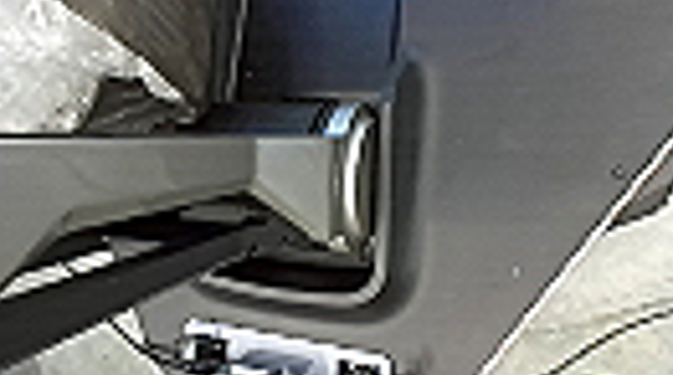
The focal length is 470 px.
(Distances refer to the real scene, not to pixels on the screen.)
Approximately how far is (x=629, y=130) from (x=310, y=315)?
11.95 inches

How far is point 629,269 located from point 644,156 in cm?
36.4

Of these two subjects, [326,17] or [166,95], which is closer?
[166,95]

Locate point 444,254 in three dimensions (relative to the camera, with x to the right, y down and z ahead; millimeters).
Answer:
(88, 54, 373)

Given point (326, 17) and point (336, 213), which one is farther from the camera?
point (326, 17)

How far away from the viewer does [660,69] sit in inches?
12.83

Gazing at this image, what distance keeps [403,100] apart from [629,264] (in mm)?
460

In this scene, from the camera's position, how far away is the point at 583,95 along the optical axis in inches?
13.51

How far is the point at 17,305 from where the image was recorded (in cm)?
15.9

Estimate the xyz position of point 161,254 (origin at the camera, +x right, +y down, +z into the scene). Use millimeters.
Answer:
(-77, 30, 213)

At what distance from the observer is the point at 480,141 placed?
0.360m

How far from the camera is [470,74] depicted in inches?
14.13

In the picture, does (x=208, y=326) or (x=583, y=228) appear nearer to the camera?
(x=583, y=228)

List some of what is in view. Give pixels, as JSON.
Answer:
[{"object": "thin black cable", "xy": [660, 315]}]

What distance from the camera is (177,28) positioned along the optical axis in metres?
0.336

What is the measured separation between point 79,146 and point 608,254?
2.156 ft

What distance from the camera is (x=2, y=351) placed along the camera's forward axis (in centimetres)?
14.9

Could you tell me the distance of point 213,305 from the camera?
1.581 ft
